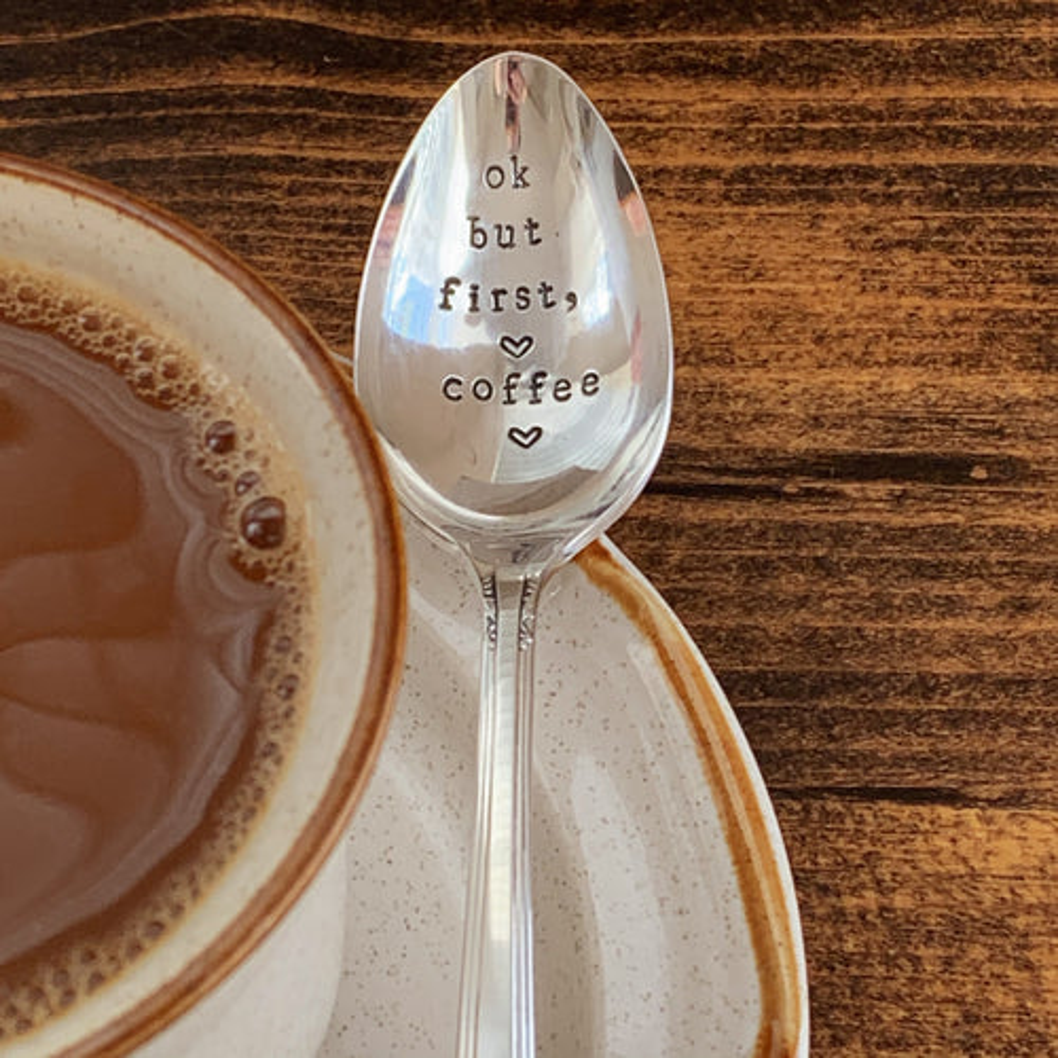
straight-line distance point column 276, row 748 to the spoon bowl at pixel column 517, row 320 = 5.8cm.
straight-line distance point column 81, row 786 to point column 621, row 265 = 7.8cm.
estimated depth of the spoon bowl at pixel column 517, row 320 = 21.0cm.
distance from camera to point column 81, row 786 = 16.9cm.
point column 621, row 265 camera distance = 21.4cm.
depth to point column 1054, row 24 = 25.8cm.
lens-to-point column 276, row 748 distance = 17.0cm.
